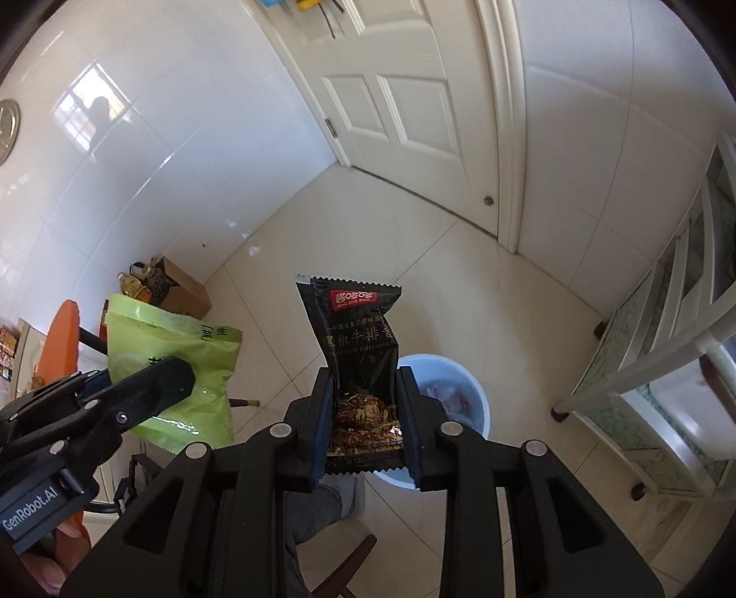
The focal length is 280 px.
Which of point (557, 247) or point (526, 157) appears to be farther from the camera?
point (557, 247)

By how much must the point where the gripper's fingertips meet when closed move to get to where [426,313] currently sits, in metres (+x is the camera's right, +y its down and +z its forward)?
(0.181, -0.012, 0.649)

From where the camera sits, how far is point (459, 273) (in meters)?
0.794

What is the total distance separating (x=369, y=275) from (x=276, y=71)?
900 mm

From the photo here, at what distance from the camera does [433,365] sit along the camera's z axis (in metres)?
0.504

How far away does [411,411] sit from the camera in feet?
0.286

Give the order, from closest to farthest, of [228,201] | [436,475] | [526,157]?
[436,475], [526,157], [228,201]

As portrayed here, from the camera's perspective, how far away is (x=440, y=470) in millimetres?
65

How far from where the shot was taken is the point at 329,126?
3.317ft

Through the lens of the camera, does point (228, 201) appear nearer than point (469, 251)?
No

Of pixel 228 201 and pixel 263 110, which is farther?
pixel 228 201

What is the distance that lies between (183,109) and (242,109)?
23.6 cm

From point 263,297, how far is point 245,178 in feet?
1.685

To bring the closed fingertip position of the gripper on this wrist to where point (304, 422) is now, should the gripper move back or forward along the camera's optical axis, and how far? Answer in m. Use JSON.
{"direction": "back", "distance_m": 0.048}

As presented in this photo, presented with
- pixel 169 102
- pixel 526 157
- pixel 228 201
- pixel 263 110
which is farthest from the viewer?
pixel 228 201

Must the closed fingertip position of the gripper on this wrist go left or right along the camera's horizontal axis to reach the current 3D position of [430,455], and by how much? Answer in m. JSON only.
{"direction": "right", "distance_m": 0.018}

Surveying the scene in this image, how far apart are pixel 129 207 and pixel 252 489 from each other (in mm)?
1181

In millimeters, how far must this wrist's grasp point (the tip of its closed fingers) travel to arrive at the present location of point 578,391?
534

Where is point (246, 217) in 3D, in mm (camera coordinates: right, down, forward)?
(-508, -386, 1153)

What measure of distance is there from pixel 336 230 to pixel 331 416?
1003 mm

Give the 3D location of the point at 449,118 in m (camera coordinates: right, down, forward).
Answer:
(0.211, -0.442, 0.547)

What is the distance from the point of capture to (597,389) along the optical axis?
1.032 feet

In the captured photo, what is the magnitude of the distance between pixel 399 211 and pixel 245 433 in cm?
92.3

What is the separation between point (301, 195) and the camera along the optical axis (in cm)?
123.9

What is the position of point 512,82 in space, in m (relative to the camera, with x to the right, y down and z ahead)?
(0.264, -0.388, 0.327)

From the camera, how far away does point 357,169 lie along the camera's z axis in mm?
1187

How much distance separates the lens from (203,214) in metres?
1.008
